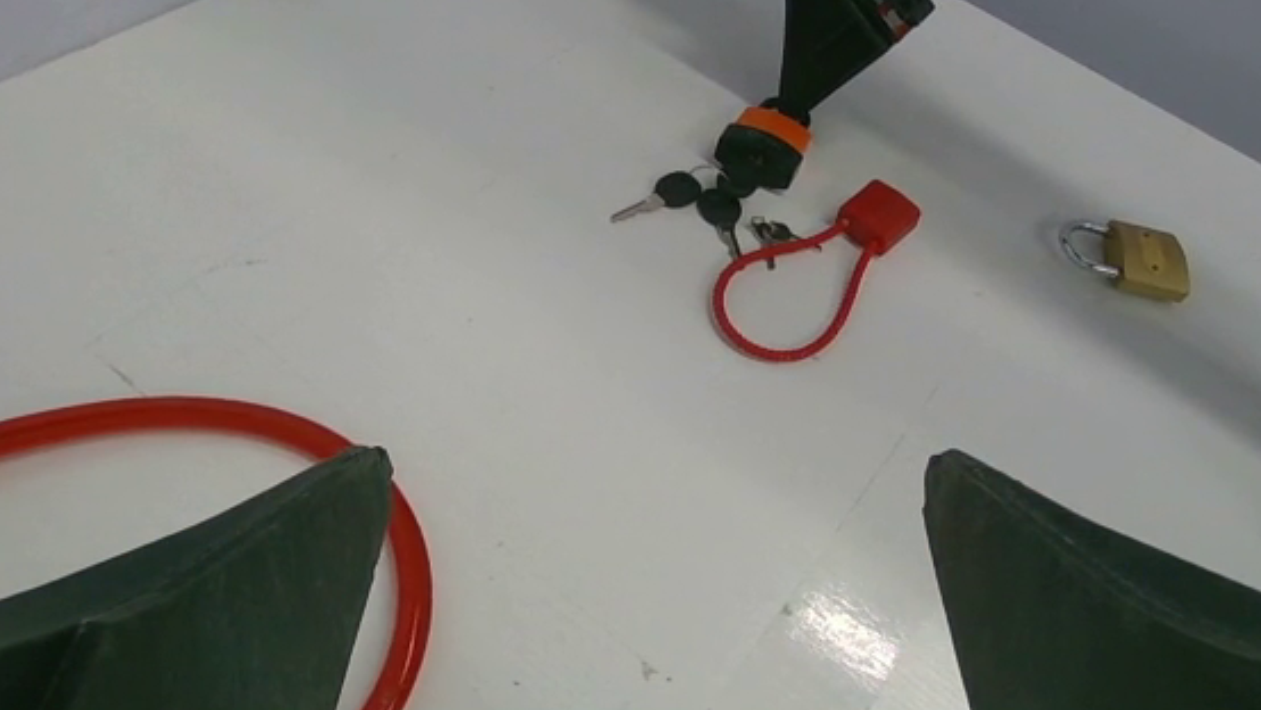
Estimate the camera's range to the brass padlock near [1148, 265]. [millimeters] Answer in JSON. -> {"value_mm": 489}
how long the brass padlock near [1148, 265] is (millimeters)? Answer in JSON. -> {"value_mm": 70}
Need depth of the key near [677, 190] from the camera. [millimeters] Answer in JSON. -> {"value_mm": 473}
